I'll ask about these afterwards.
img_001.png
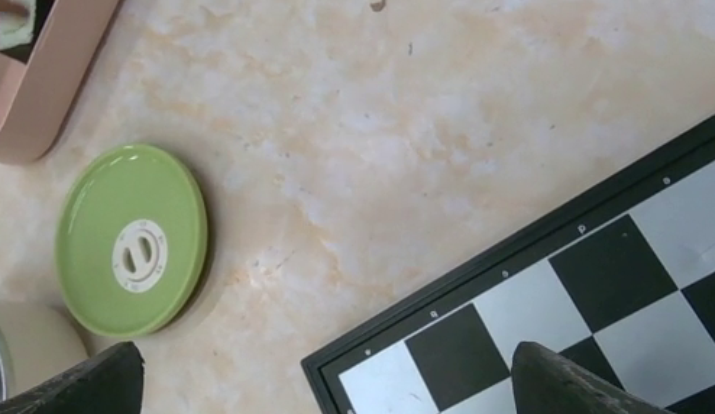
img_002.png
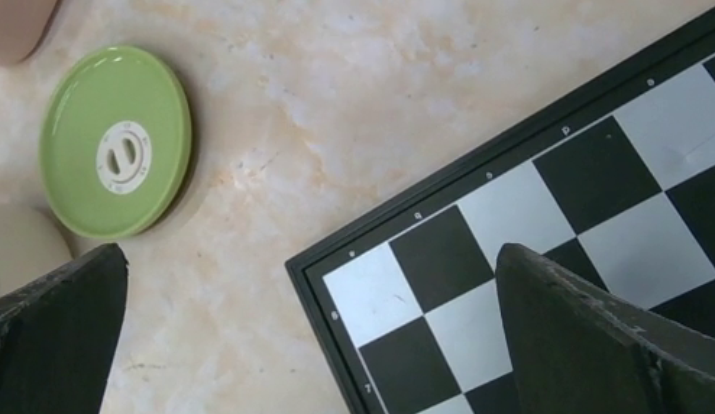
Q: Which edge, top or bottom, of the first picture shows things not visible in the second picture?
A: Top.
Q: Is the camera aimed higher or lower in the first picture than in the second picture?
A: Higher.
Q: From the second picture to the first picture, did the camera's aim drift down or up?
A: Up.
